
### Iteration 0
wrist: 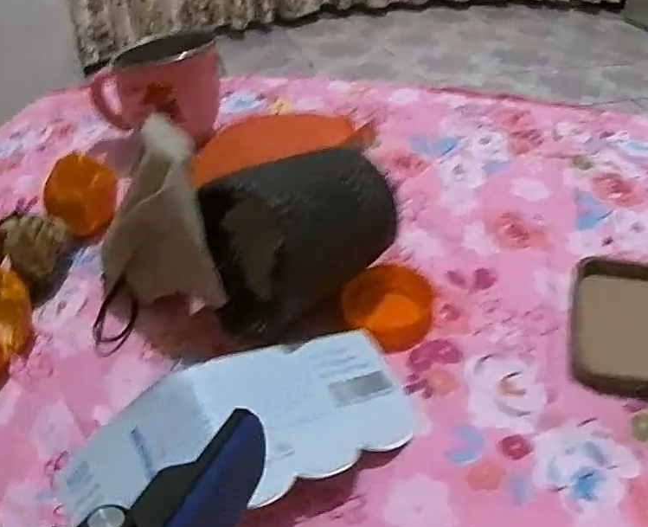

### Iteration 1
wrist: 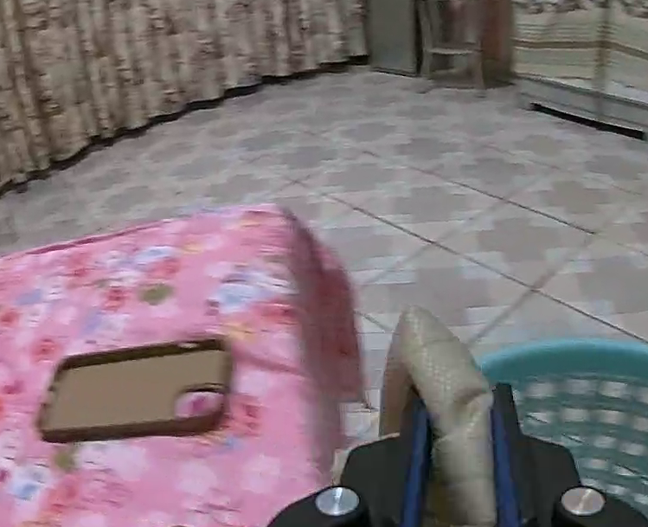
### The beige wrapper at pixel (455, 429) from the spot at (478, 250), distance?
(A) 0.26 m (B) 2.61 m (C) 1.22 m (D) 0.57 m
C

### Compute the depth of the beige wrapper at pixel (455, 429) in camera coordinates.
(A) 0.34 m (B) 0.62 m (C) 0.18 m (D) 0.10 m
D

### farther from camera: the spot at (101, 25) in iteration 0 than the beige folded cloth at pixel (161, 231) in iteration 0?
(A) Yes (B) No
A

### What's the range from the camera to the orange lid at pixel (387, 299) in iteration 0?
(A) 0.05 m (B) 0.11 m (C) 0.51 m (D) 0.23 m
D

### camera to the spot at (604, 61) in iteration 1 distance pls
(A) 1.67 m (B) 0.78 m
A

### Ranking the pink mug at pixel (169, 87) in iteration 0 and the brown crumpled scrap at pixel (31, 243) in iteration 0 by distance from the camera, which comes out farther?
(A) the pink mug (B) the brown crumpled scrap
A

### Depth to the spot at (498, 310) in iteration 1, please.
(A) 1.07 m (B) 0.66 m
A

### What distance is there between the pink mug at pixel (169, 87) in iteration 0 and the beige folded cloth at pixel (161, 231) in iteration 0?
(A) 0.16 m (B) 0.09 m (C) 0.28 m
A

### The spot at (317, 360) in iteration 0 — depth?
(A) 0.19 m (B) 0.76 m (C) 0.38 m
A

